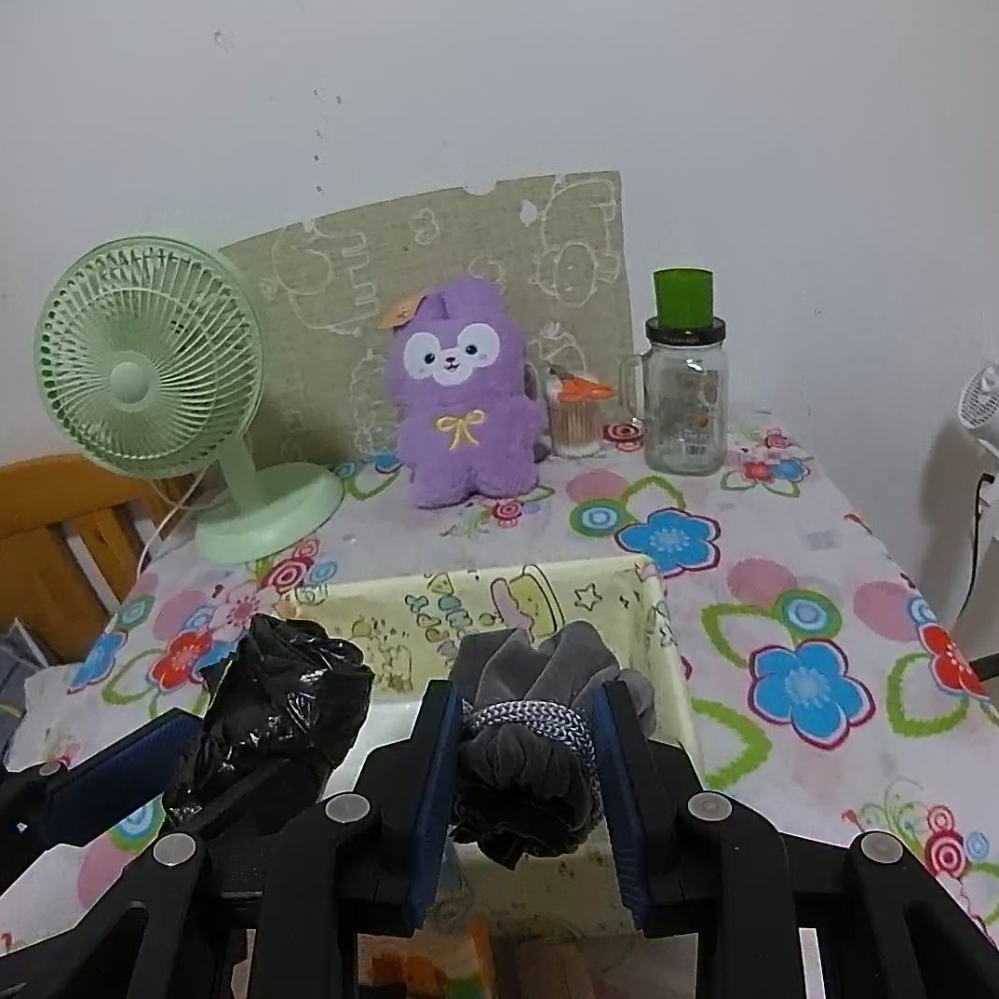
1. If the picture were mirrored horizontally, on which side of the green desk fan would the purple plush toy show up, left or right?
Left.
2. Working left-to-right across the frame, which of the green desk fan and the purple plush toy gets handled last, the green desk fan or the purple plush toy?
The purple plush toy.
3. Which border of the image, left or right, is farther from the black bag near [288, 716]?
Right.
